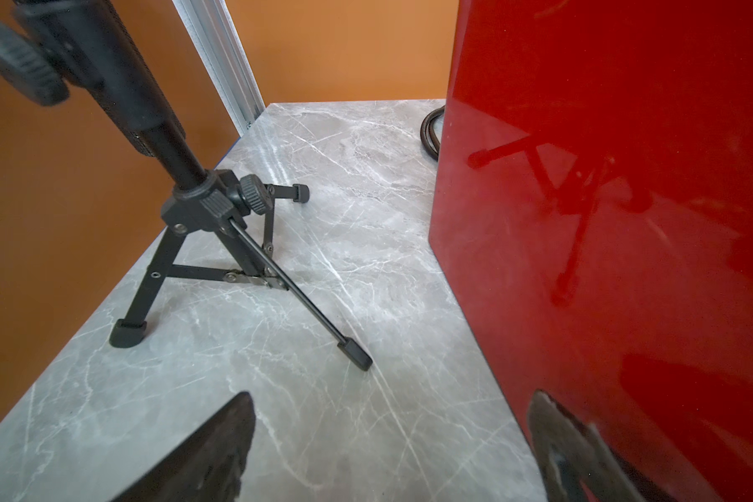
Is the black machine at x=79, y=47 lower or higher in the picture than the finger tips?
higher
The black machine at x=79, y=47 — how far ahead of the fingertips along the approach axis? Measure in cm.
4.9 cm
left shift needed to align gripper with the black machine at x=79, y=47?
yes
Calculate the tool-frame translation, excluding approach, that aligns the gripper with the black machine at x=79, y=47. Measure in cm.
left: 10.4 cm / up: 10.1 cm
